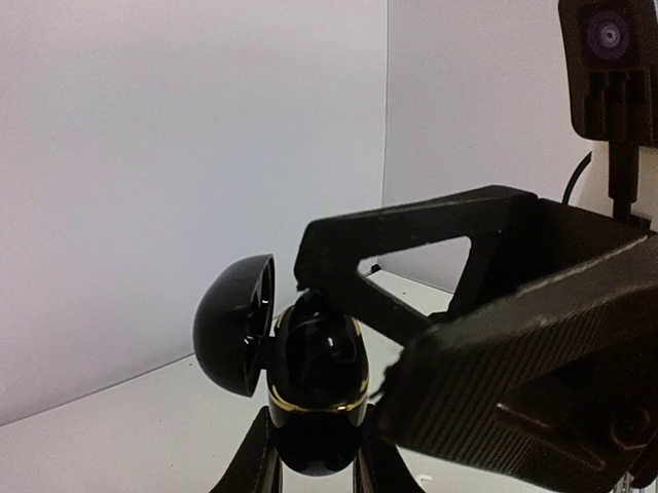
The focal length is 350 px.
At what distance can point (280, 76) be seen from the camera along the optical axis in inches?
24.47

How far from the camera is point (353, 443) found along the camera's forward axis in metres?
0.072

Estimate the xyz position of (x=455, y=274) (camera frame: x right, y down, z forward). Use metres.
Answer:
(0.361, 0.090, 0.878)

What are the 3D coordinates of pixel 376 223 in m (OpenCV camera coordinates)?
(0.014, -0.004, 0.083)

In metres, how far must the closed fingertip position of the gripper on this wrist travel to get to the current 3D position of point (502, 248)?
0.078

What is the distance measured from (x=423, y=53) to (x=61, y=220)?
868mm

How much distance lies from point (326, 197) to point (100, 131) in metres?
0.515

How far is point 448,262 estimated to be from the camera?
0.889 metres

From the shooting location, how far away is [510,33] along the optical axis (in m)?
0.626

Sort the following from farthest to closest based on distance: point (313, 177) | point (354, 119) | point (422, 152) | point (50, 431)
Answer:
point (422, 152) → point (354, 119) → point (313, 177) → point (50, 431)

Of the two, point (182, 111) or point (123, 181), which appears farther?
point (182, 111)

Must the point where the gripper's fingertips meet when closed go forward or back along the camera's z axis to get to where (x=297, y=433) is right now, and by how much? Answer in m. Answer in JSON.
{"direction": "back", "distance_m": 0.020}

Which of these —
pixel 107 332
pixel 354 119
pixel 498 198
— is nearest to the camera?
pixel 498 198

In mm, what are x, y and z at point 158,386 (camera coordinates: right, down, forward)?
(-272, 247, 514)

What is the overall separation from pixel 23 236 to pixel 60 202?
7.5cm

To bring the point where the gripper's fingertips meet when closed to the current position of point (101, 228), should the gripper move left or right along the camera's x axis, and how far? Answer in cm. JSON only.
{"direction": "left", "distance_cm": 32.8}

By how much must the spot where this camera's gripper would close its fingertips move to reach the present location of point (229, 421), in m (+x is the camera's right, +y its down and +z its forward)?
(-0.132, 0.214, 0.364)

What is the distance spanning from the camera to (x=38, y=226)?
0.383 metres

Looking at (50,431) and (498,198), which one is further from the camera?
(50,431)

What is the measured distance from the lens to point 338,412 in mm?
72

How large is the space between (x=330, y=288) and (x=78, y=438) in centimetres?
53.9

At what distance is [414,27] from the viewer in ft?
2.545

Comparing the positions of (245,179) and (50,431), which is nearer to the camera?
(50,431)

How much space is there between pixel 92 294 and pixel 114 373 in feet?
0.520

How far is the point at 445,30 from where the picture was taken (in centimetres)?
72.6

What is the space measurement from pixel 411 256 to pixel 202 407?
0.687 m

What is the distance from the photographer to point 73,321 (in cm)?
44.8
